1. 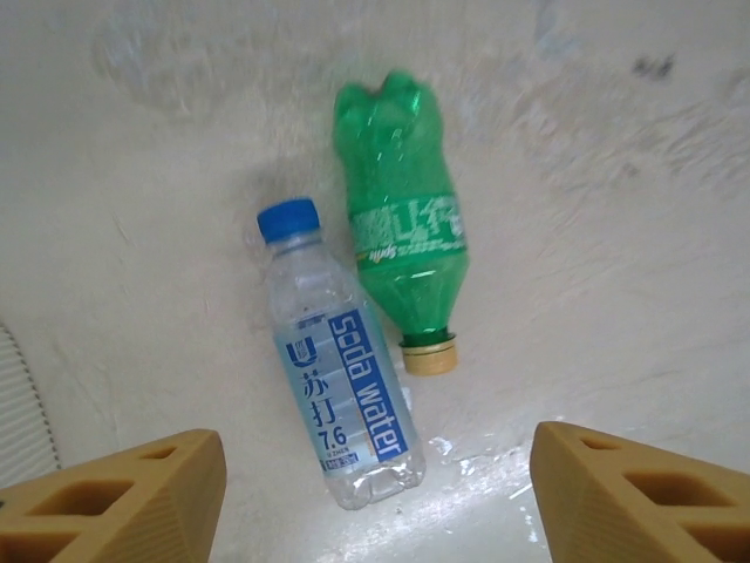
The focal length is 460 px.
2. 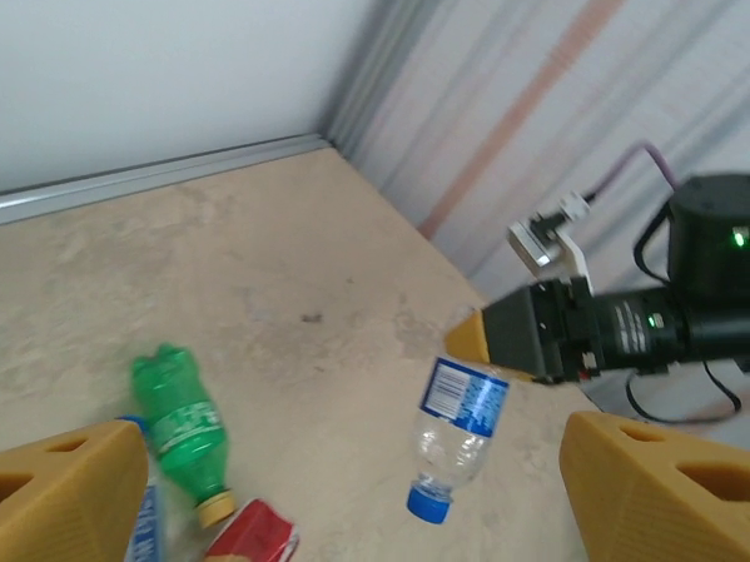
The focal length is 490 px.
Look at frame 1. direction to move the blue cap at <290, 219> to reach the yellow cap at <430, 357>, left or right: right
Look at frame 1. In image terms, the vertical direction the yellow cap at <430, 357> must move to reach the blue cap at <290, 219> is up.
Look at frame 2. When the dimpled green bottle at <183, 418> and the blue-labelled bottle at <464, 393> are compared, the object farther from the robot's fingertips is the dimpled green bottle.
